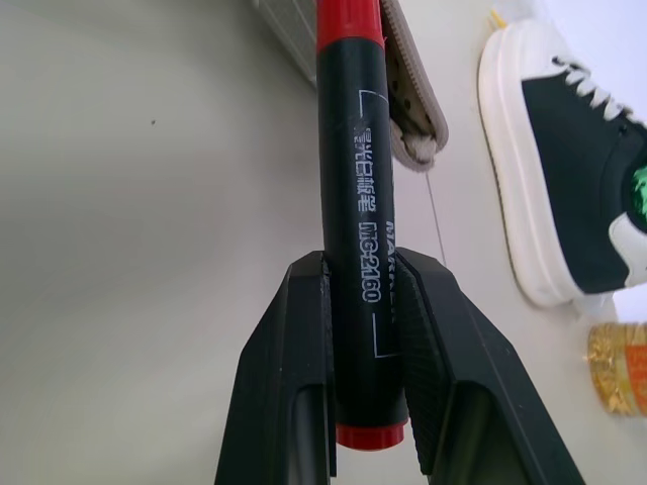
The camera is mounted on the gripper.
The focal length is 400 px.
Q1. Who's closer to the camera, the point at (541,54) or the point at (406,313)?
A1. point at (406,313)

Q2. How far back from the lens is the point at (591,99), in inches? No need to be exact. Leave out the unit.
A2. 12

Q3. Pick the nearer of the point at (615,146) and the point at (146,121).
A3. point at (146,121)

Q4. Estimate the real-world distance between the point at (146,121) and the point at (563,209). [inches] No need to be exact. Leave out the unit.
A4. 12

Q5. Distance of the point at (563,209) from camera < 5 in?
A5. nope

